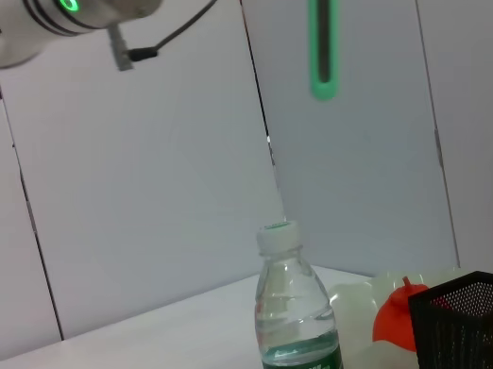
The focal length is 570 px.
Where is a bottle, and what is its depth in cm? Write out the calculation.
Pixel: (297, 334)
Edge pixels: (256, 329), (333, 314)
Apparent span = sqrt((333 - 256)**2 + (329 - 314)**2) = 78 px
Physical span ~ 5.7 cm
Distance from the camera = focal length * physical span / apparent span = 570 * 5.7 / 78 = 41.7 cm
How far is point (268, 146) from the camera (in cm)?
103.1
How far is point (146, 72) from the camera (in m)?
0.922
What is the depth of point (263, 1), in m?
0.944
